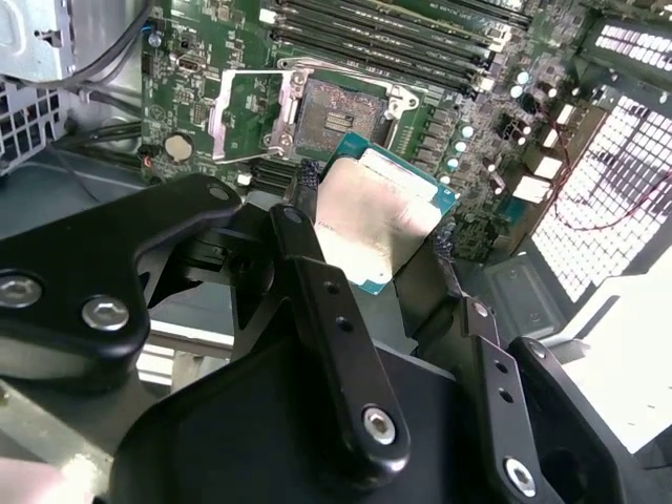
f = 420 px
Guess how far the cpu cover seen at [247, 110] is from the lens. From where the picture was taken, the cpu cover seen at [247, 110] is about 12.0 inches away.
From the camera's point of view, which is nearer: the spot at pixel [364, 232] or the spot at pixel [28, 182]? Comparing the spot at pixel [364, 232] and the spot at pixel [28, 182], the smaller distance from the camera belongs to the spot at pixel [364, 232].
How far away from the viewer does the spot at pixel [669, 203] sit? The spot at pixel [669, 203] sits 8.2 inches from the camera.
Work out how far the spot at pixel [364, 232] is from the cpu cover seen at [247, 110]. The straight-line distance between the spot at pixel [364, 232] and the cpu cover seen at [247, 110] is 7.8 inches.
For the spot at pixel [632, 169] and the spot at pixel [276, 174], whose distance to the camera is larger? Of the two, the spot at pixel [632, 169] and the spot at pixel [276, 174], the farther is the spot at pixel [276, 174].
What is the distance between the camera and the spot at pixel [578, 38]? The z-distance from the camera to the spot at pixel [578, 38] is 10.7 inches.
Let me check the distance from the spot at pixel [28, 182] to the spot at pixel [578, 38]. The real-world distance between the spot at pixel [28, 182] and the spot at pixel [578, 38] is approximately 15.7 inches.
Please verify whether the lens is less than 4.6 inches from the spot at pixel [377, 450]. yes
